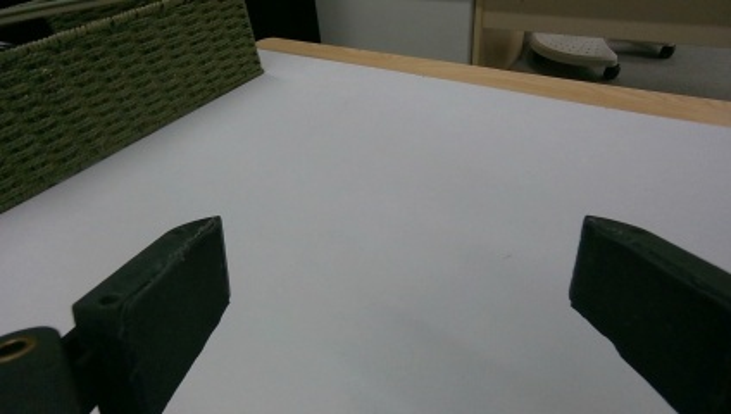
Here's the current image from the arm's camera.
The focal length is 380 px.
> The spot at (104, 88) and the spot at (549, 309): which one is nearer to the camera?
Options: the spot at (104, 88) | the spot at (549, 309)
the spot at (549, 309)
> Can you tell if the spot at (619, 45) is more than 200 inches away from the camera?
Options: No | Yes
No
> I want to know how far the spot at (135, 54) is from the camera.
Options: 10.1 inches | 23.5 inches | 15.4 inches
15.4 inches
> how far is the spot at (116, 80) from the spot at (135, 54) in real life
Options: 0.9 inches | 0.7 inches | 1.3 inches
1.3 inches
